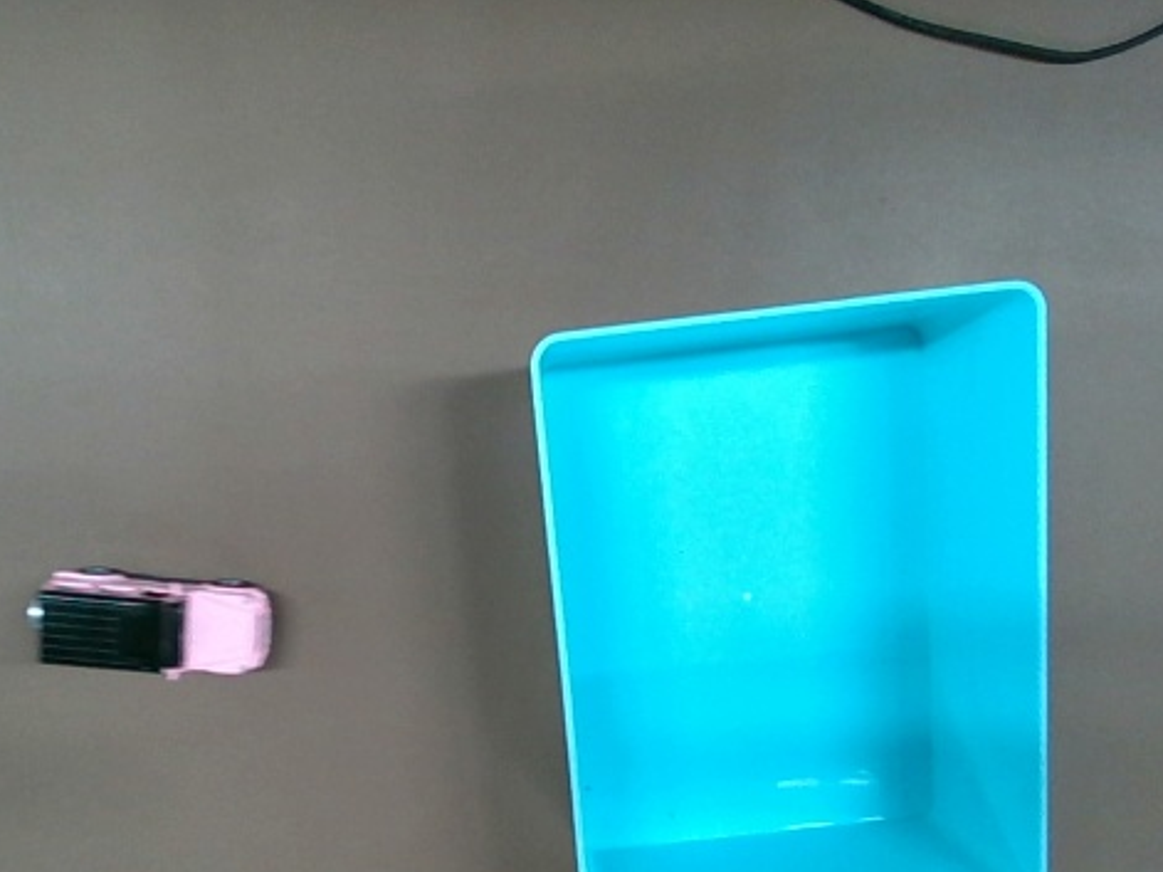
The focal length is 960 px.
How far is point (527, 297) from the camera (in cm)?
53.5
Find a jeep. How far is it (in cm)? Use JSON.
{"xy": [159, 628], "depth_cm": 54.7}
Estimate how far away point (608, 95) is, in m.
0.516
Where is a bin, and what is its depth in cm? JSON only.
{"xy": [781, 319], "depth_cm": 44.4}
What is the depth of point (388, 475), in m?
0.554
